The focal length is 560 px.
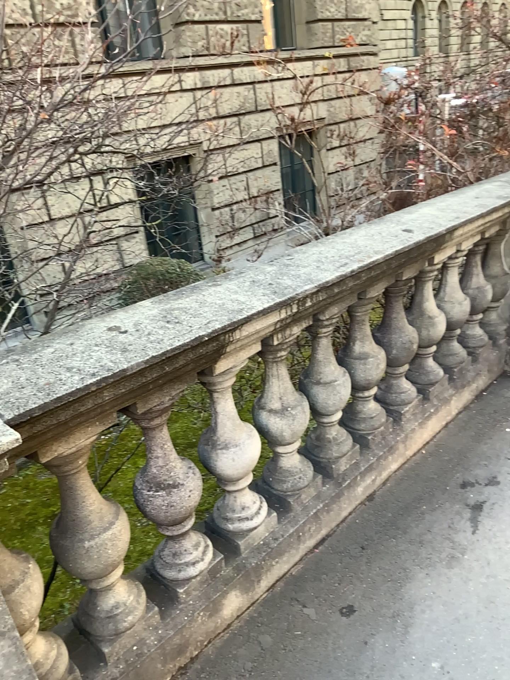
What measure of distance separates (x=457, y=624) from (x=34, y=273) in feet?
5.79

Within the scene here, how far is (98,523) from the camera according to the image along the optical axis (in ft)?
4.66

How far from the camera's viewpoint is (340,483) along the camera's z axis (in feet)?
7.18

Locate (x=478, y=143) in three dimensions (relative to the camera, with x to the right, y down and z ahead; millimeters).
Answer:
(1580, -1332, 3955)

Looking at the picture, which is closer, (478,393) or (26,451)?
(26,451)

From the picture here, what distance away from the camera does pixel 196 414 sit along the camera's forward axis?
9.20ft

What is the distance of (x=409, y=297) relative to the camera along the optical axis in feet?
8.21

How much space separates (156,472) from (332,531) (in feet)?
2.93

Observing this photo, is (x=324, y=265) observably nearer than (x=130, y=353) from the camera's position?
No

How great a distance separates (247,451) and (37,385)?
847 mm

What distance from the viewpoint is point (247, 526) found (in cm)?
188

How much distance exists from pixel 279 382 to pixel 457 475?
1010 mm

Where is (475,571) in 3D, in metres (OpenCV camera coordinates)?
(0.76, 0.82, 1.94)

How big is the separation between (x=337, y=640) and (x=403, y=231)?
4.69 feet

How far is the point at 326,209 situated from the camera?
308 cm

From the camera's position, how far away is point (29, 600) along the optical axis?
1333mm

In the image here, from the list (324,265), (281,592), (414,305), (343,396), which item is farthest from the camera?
(414,305)

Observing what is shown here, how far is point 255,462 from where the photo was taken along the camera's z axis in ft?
6.65

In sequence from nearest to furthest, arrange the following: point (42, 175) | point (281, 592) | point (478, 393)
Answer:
1. point (42, 175)
2. point (281, 592)
3. point (478, 393)

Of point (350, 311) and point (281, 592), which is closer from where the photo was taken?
point (281, 592)

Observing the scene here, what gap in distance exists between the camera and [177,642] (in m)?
1.66

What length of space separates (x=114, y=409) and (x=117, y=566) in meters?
0.47

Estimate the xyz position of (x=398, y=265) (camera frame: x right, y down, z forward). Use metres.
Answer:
(0.55, -0.25, 2.12)
